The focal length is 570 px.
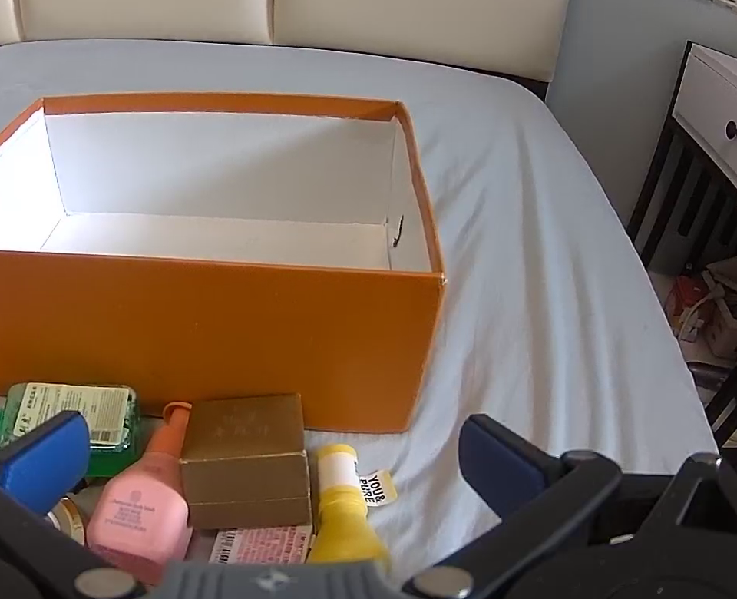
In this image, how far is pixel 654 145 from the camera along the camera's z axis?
3.169ft

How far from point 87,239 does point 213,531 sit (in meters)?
0.260

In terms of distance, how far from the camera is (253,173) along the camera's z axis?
0.426 meters

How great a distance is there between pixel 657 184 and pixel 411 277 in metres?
0.948

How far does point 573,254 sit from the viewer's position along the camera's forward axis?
49.4cm

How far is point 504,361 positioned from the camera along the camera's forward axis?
1.268 feet

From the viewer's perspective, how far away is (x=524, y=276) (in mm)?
459

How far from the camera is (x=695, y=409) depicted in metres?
0.379

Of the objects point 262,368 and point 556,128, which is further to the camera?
point 556,128

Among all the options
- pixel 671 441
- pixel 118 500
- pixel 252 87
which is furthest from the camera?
pixel 252 87

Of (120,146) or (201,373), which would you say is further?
(120,146)

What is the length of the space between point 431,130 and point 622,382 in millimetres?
379

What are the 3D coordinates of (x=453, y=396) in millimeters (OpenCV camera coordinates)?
(55, 61, 360)

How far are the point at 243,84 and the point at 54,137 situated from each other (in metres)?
0.334

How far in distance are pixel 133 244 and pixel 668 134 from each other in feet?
3.071

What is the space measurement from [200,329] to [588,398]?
0.845 ft

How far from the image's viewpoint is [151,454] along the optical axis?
269 mm

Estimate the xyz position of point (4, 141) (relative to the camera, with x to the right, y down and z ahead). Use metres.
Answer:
(-0.262, -0.116, 0.347)

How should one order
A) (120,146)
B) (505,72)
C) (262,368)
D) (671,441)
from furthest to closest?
(505,72) > (120,146) > (671,441) > (262,368)

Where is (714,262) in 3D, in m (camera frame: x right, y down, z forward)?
(0.768, -0.073, 1.098)

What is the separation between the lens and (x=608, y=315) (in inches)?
17.28

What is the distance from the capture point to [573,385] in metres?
0.377

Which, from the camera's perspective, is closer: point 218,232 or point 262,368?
point 262,368
